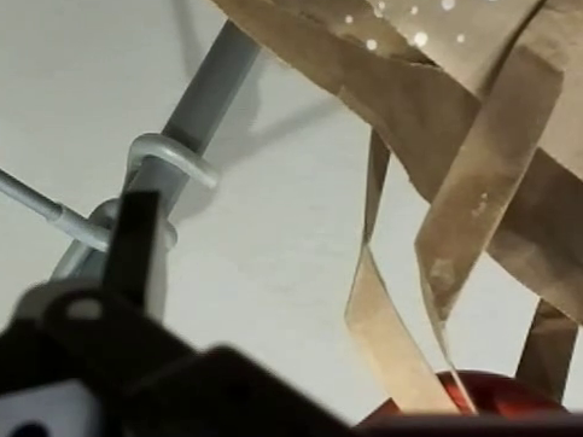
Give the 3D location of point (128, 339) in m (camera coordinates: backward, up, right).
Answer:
(-0.111, -0.015, -0.020)

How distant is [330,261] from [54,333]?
0.556 m

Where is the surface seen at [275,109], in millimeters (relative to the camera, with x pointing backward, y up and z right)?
(-690, 86, -13)

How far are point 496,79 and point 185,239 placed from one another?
1.372ft

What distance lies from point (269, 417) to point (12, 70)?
624 millimetres

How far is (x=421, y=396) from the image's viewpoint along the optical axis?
274mm

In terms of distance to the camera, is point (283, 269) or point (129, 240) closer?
point (129, 240)

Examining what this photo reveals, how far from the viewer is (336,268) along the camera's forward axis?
66.3 centimetres

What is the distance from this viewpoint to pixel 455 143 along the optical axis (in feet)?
0.925

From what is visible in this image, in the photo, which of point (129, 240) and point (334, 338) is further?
point (334, 338)

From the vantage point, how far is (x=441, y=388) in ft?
0.886

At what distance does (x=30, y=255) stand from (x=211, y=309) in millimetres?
137

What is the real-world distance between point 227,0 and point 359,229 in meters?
0.424

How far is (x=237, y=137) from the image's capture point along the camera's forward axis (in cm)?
67.7

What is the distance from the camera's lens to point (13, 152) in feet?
2.117

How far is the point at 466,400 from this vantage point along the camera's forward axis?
0.873 ft

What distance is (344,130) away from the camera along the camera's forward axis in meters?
0.696

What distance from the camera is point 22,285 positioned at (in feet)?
2.093

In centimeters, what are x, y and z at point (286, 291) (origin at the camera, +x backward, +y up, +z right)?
(-65.1, -5.2, -0.4)

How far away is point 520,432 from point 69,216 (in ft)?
1.259
